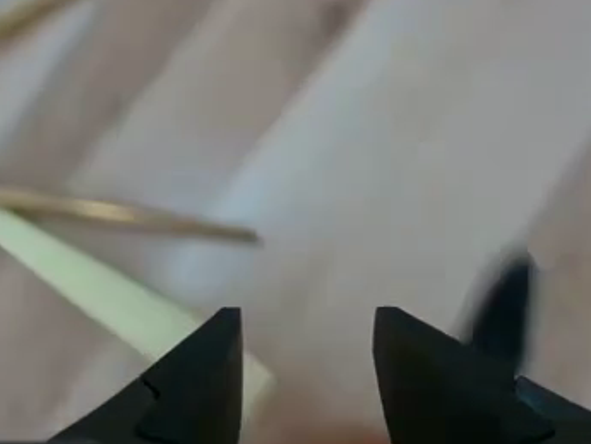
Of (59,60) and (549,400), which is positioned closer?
(549,400)

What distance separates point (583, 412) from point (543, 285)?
0.129 metres

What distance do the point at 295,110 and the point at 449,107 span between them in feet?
0.174

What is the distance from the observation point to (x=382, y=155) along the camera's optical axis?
0.193m

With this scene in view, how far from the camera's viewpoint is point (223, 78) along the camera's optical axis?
19.5cm

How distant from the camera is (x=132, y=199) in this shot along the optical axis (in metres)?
0.187

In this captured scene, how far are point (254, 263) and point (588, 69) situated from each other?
0.134 meters

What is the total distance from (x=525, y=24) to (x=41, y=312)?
19.4 cm

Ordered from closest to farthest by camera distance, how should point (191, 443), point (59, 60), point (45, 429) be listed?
point (191, 443) < point (45, 429) < point (59, 60)

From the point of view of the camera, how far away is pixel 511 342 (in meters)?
0.184

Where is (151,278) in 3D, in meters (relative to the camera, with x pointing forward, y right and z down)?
(0.183, -0.048, 0.019)

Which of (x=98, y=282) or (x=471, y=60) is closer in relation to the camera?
(x=98, y=282)

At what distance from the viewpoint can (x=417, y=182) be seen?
0.192 metres

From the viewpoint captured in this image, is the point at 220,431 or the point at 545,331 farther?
the point at 545,331

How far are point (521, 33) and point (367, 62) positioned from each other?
0.181 feet

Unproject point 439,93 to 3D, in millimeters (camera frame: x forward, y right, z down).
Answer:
(197, 49, -44)

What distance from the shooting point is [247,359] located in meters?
0.179

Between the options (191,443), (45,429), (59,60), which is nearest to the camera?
(191,443)

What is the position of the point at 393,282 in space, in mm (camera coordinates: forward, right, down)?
(186, 32, 20)

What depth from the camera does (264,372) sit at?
0.179m

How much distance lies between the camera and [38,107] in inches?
7.53

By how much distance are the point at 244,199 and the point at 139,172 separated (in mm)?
37

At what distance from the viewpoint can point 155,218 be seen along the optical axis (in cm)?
18.6
